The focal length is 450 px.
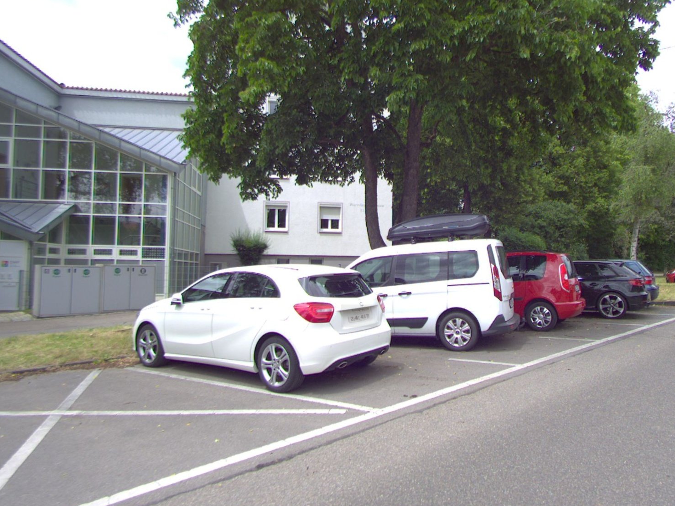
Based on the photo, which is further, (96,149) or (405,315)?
(96,149)

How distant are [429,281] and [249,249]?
15148 millimetres

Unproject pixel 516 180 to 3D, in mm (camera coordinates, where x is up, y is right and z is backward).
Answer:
(3700, 9455, -23331)

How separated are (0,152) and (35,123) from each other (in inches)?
84.7

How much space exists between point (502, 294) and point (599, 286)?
17.1 ft

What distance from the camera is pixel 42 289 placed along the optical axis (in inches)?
462

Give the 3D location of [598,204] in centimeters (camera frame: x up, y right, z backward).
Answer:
(337, 1876, -3134)

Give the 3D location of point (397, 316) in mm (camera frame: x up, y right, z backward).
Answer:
(-1046, 1051, -7722)

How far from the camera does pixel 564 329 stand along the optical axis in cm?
883

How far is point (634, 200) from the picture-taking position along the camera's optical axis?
17177mm

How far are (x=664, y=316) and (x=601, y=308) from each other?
1.39m

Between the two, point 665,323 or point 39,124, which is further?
point 39,124

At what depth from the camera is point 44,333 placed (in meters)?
8.50

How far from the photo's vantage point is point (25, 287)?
49.0 ft

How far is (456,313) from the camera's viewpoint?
7.28 m

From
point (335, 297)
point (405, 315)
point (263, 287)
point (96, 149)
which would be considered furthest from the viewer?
point (96, 149)

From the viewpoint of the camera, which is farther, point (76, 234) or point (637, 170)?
point (76, 234)

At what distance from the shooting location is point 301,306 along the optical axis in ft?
17.0

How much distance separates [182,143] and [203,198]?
427 inches

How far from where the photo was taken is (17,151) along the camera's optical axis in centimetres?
1905

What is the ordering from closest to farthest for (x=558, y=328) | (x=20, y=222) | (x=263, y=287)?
1. (x=263, y=287)
2. (x=558, y=328)
3. (x=20, y=222)

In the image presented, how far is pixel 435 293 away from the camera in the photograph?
24.5ft

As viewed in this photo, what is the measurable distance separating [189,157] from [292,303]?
771 centimetres
